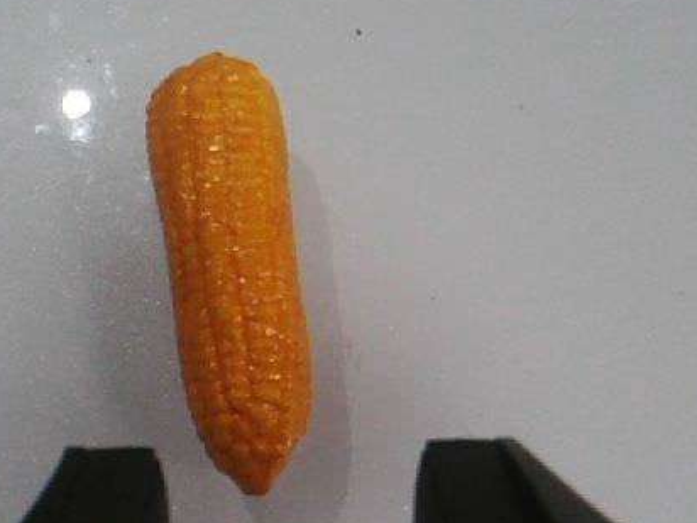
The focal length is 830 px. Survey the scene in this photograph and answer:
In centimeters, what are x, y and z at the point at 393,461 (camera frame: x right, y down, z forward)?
(1.4, 6.2, 26.1)

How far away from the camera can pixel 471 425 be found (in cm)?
26.6

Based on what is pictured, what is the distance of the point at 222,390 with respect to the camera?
0.229m

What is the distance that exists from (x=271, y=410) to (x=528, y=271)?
10.3 centimetres

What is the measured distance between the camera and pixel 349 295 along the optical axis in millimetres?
277

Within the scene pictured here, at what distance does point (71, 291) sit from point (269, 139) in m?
0.087

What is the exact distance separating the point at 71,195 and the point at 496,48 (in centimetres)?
15.9

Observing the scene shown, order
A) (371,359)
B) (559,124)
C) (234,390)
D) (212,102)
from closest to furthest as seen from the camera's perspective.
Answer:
1. (234,390)
2. (212,102)
3. (371,359)
4. (559,124)

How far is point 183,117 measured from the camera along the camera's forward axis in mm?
248

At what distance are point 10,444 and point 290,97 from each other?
0.496 ft

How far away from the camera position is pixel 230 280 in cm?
23.4

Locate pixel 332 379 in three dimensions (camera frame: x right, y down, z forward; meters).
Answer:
(-0.005, 0.038, 0.268)

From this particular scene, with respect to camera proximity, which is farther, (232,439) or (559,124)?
(559,124)

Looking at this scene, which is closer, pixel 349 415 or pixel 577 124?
pixel 349 415

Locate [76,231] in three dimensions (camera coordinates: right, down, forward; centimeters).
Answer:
(-9.3, -1.1, 28.1)

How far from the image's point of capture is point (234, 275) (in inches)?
9.21

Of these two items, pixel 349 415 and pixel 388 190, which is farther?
pixel 388 190

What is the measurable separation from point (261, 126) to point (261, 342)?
67 mm

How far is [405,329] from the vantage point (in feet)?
0.900

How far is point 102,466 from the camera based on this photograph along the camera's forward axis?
0.102m

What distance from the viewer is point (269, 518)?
255mm

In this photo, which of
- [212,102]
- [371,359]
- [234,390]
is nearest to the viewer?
[234,390]

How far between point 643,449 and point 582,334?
39 mm
